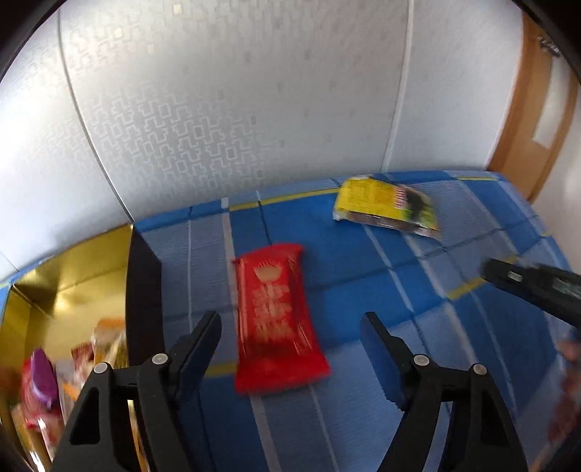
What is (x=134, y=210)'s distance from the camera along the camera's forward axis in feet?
0.823

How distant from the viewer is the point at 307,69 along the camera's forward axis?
0.586ft

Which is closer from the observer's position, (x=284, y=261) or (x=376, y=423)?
(x=376, y=423)

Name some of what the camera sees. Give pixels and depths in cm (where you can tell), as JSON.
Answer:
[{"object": "gold tin", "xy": [69, 269]}, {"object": "red snack packet", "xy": [278, 320], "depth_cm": 15.6}, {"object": "yellow packet", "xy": [385, 205], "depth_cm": 21.2}]

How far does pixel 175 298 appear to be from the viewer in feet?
0.586

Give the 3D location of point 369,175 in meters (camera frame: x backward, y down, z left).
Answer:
(-0.318, -0.120, -0.125)

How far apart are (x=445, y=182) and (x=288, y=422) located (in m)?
0.392

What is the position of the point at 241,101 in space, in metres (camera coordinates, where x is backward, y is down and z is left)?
(-0.194, -0.161, 0.051)

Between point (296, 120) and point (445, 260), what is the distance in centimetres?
23.5

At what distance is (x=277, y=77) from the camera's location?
7.12 inches

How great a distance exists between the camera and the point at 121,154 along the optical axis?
0.186 meters

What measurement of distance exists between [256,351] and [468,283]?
229 mm

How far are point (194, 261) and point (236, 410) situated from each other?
140 mm

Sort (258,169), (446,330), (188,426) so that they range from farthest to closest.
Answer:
1. (258,169)
2. (446,330)
3. (188,426)

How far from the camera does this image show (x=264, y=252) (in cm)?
19.7

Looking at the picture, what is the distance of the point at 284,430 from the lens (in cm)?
11.9

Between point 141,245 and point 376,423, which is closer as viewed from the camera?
point 376,423

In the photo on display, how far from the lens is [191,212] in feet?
0.789
